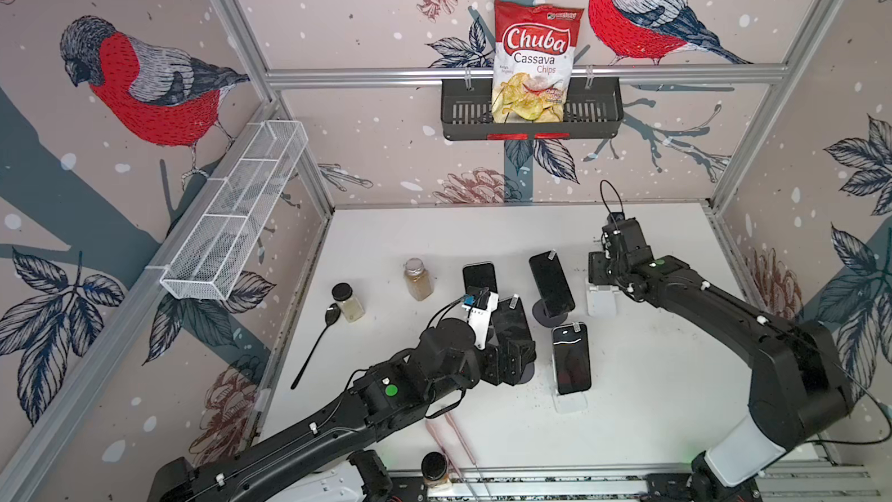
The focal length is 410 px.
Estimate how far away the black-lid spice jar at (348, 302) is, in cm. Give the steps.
Endpoints: (337, 282), (358, 321)
Real size: about 10.9 cm
Size in pixels = sqrt((358 - 337)^2 + (321 - 282)^2) = 44 px
Depth = focal length * real size / size in pixels = 410 * 10.9 / 44 = 101.6 cm
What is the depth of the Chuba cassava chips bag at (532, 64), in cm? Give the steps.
Endpoints: (493, 60), (572, 68)
Real size: about 16.7 cm
Size in pixels = sqrt((572 - 493)^2 + (68 - 60)^2) = 79 px
Depth = focal length * real size / size in pixels = 410 * 16.7 / 79 = 86.7 cm
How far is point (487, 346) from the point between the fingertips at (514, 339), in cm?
10.3
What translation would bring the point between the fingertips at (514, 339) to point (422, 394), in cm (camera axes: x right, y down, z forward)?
-12.8, 2.8, -18.4
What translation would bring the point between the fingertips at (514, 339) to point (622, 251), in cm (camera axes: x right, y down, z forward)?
18.9, -15.7, -1.3
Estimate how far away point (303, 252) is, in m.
1.170
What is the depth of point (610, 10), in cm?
88.0
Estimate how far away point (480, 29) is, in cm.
90.3
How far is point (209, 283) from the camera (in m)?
0.636
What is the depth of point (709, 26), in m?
0.895
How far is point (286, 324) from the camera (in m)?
1.041
